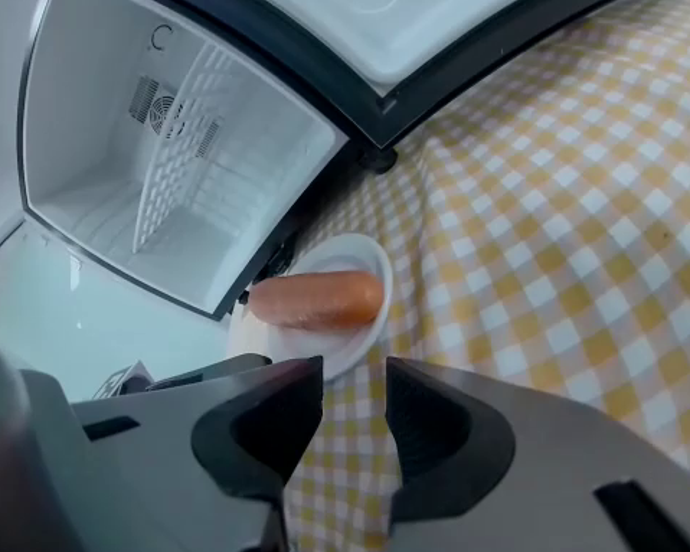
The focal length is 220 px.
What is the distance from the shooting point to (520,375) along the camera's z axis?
0.205ft

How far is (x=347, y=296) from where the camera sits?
0.456ft

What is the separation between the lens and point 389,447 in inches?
3.61

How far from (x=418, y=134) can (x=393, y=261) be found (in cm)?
12.4

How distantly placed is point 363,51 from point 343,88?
0.030m

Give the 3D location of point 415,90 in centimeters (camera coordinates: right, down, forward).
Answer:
(4.6, -12.2, 10.9)

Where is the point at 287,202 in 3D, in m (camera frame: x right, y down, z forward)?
(-0.066, -0.082, 0.233)

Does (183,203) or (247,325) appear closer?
(247,325)

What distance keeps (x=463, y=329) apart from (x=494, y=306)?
0.055 feet

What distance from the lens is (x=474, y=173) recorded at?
10.8cm

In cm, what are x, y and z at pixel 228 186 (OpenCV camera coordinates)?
(-24.5, -18.1, 40.0)

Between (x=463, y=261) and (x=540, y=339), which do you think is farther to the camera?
(x=463, y=261)

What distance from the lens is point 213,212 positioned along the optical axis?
436mm

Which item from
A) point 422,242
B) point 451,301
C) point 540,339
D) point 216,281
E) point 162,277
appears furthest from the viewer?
point 216,281

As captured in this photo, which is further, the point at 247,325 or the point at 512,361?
the point at 247,325

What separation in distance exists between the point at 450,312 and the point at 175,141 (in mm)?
359

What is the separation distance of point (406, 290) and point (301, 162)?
8.49 inches

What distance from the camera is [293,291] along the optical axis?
16.1 cm

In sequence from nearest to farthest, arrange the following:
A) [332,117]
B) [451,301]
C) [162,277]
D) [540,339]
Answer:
1. [540,339]
2. [451,301]
3. [332,117]
4. [162,277]

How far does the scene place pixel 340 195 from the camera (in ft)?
0.836

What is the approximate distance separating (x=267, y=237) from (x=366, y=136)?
0.174 meters

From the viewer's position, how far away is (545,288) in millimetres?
65

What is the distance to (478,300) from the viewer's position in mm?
86
